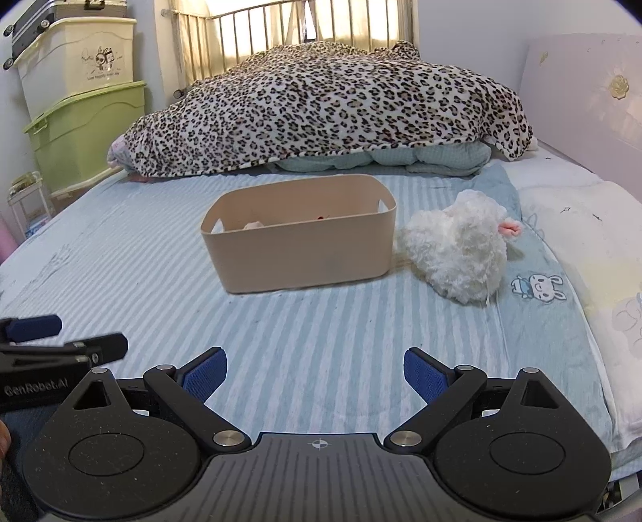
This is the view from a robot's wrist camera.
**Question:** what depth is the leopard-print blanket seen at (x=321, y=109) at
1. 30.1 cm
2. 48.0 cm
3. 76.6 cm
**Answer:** 3

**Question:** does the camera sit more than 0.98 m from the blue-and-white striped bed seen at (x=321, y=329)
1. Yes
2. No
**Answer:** 2

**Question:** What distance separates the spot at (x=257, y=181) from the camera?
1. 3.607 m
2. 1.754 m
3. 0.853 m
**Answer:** 3

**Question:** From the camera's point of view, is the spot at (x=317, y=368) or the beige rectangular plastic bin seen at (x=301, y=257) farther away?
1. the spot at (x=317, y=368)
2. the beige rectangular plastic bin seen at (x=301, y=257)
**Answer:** 2

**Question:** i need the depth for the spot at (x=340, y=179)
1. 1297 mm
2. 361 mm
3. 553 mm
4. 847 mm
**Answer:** 3

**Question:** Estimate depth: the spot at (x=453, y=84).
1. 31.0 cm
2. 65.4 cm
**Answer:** 2

